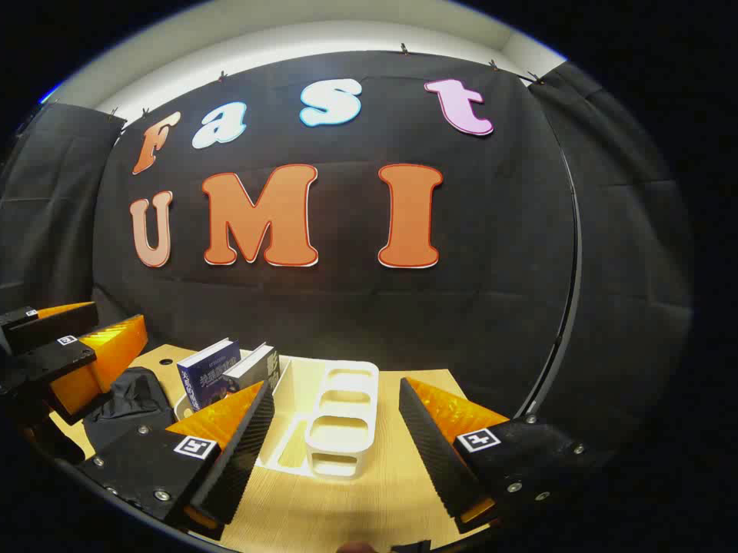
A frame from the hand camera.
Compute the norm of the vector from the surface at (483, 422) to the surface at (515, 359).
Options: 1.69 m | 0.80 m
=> 0.80 m
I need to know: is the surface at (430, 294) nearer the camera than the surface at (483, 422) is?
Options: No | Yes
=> No
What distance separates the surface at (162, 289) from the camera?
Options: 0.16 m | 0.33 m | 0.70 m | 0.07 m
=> 0.70 m
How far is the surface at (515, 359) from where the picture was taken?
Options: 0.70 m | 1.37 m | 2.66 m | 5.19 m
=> 0.70 m
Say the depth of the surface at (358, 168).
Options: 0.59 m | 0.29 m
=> 0.59 m
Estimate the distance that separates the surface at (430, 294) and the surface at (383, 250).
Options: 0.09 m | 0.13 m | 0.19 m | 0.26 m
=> 0.19 m
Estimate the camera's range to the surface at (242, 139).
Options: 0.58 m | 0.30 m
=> 0.58 m
